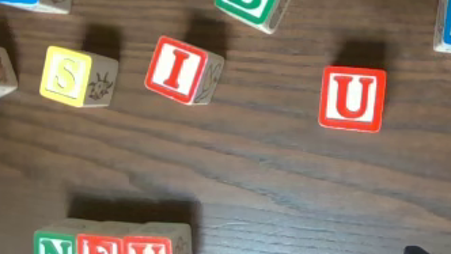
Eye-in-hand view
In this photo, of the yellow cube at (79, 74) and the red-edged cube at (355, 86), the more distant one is the yellow cube.
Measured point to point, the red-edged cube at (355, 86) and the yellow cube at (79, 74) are 153 millimeters apart.
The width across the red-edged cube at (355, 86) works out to 30 millimeters.
